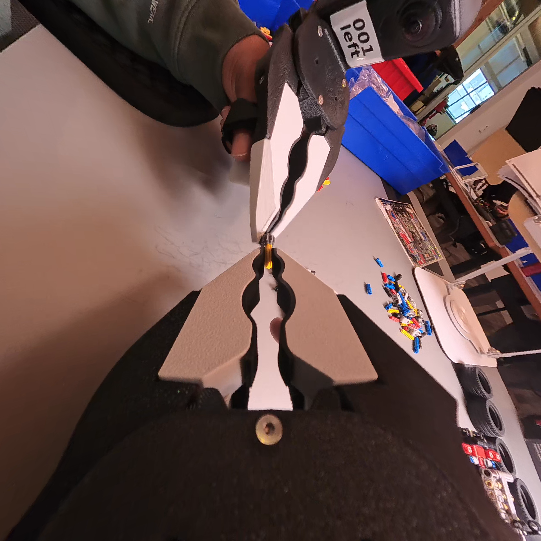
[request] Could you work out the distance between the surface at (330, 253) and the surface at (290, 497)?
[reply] Around 27.0 cm.
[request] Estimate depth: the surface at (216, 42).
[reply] It's about 18.6 cm away.
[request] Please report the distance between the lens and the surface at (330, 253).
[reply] Depth: 29.3 cm.
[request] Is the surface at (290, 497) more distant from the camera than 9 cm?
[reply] no
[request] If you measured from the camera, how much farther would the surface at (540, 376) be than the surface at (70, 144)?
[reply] It's 98.8 cm deeper.
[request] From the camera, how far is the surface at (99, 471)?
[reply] About 4.3 cm from the camera.
